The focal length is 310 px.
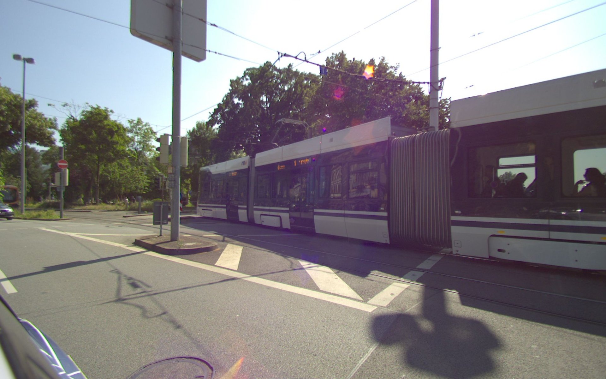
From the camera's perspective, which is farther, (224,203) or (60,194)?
(60,194)

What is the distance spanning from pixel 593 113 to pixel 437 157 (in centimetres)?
278

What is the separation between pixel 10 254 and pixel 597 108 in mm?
14220

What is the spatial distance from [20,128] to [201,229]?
82.3ft

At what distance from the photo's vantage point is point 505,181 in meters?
6.32

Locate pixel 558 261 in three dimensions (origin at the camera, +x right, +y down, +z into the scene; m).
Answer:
(4.72, 1.27, 5.70)

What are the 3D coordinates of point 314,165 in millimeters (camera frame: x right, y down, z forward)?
(605, -833, 11596)

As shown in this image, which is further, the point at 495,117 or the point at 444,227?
the point at 444,227

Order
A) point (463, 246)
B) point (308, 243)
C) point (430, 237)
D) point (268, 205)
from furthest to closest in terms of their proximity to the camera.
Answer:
point (268, 205) > point (308, 243) > point (430, 237) > point (463, 246)

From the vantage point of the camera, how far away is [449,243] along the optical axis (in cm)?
727

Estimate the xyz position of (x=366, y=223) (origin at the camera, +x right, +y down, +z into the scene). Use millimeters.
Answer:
(2000, 979, 9183)

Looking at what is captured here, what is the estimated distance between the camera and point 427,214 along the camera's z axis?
7.71 m

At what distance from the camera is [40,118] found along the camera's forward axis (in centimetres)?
3162

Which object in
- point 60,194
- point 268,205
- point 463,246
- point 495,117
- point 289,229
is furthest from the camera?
point 60,194

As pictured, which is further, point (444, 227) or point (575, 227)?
point (444, 227)

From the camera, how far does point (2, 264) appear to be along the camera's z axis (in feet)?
25.0

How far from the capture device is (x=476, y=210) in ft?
21.9

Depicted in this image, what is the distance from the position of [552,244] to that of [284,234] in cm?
952

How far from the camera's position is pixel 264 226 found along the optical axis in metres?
14.8

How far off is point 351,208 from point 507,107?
4.77 m

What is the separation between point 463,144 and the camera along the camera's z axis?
698 centimetres

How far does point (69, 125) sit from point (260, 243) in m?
49.7

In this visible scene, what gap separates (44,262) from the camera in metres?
7.75
